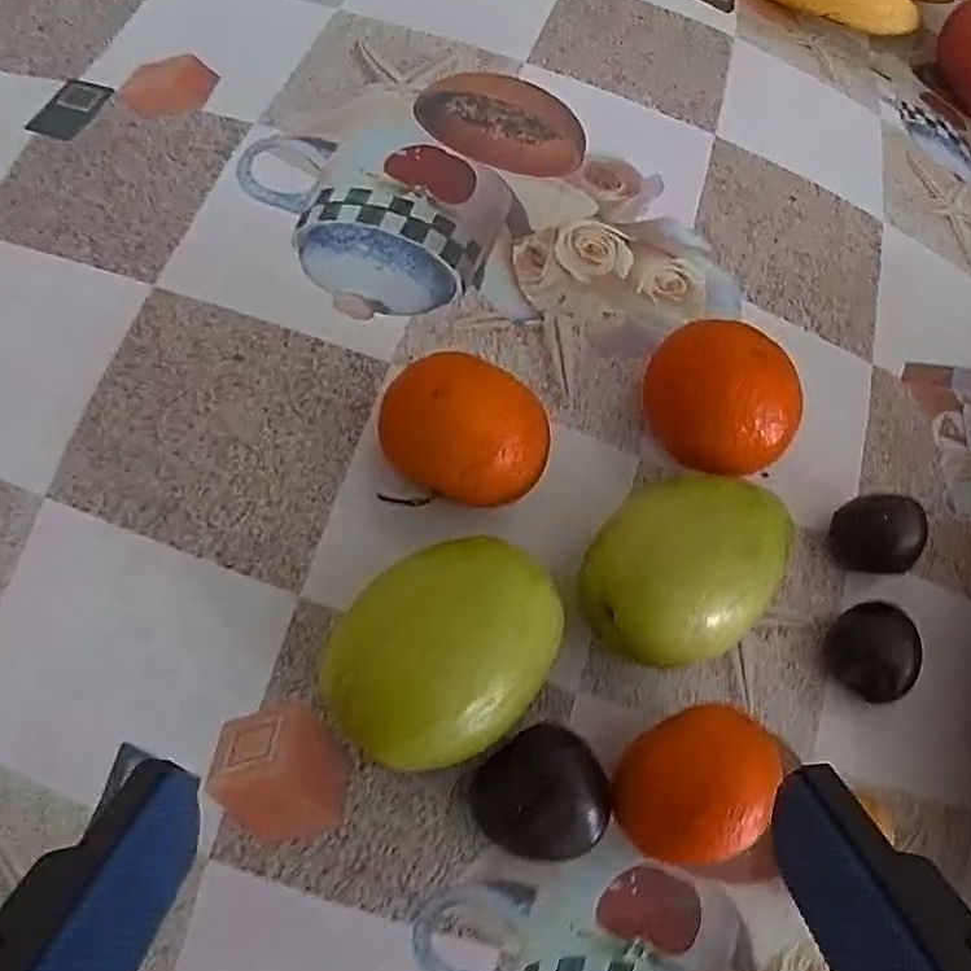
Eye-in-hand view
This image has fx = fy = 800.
- viewer distance to the green fruit @ 449,641: 14.3 cm
- the green fruit @ 449,641 grasp width: 4.9 cm
